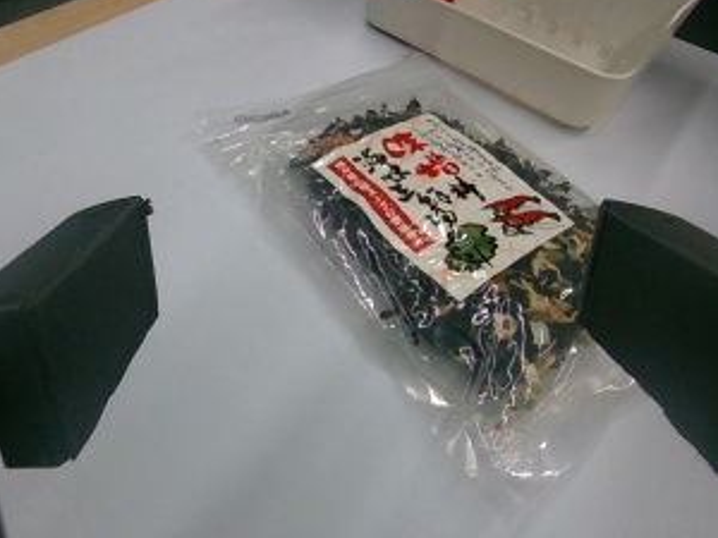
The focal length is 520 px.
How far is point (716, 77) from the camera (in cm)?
46.5
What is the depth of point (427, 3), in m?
0.388
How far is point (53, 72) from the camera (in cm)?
36.0
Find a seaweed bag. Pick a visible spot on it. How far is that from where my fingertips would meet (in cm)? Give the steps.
Where the fingertips would meet: at (357, 229), depth ≈ 10.8 cm
Seaweed bag: at (441, 218), depth ≈ 28.2 cm
Ahead = object depth - fingertip depth = 28.2 - 10.8 = 17.4 cm
Right of the fingertips ≈ 5.3 cm
Down from the fingertips ≈ -1.3 cm
Straight-line distance = sqrt(ahead^2 + right^2 + down^2) = sqrt(17.4^2 + 5.3^2 + (-1.3)^2) = 18.2 cm
